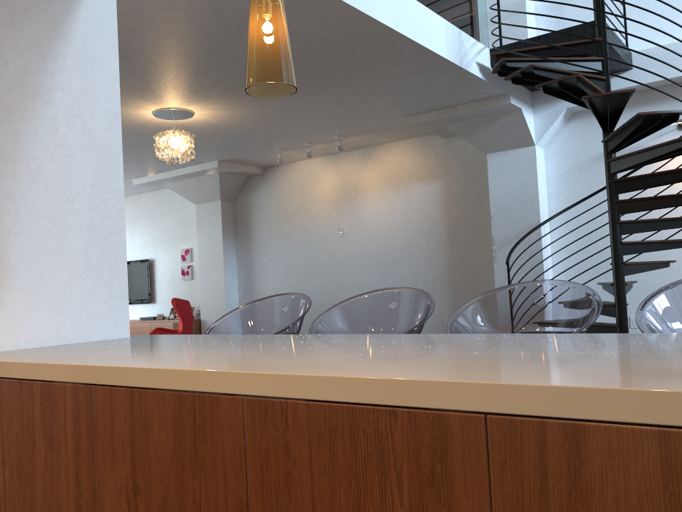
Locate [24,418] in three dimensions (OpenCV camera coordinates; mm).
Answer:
(-942, 484, 1931)

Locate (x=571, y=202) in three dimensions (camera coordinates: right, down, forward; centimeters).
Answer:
(269, -62, 755)

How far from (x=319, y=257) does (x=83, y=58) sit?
702 cm

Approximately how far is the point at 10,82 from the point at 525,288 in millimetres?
2140

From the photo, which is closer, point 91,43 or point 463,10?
point 91,43

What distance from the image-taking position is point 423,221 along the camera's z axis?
8.69 meters

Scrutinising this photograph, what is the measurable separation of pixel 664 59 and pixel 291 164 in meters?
5.35

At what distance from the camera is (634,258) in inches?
281

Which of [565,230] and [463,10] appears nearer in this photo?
[463,10]

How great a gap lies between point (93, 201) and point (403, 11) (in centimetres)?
330

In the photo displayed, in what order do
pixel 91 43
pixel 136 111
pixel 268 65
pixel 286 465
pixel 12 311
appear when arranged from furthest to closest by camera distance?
pixel 136 111 > pixel 91 43 > pixel 12 311 > pixel 268 65 > pixel 286 465

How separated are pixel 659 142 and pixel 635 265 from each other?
71.3 inches

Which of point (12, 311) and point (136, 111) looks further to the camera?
point (136, 111)

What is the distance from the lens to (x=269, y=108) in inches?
276

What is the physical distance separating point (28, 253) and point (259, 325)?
111 centimetres

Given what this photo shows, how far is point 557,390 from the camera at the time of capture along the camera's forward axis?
1007mm

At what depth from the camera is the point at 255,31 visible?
71.2 inches

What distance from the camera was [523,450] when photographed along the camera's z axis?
1.04 m

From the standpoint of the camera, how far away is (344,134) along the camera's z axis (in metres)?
8.36

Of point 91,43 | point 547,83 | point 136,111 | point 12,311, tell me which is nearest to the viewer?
point 12,311

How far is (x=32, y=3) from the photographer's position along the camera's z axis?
2.63m

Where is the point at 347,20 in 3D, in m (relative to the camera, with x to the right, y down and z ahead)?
(0.05, -1.74, 4.80)

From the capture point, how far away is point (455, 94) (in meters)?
6.85
